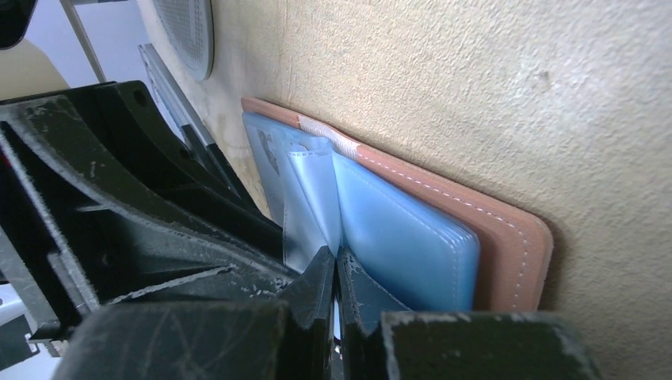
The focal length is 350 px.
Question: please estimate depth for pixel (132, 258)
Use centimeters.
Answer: approx. 14.1 cm

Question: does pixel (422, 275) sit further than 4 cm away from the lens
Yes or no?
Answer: yes

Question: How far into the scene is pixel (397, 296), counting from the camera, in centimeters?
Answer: approx. 10.7 cm

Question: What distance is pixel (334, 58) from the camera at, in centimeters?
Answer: approx. 10.7 cm

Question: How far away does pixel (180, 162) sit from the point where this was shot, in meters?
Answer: approx. 0.157 m

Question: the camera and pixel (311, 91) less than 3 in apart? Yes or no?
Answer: no

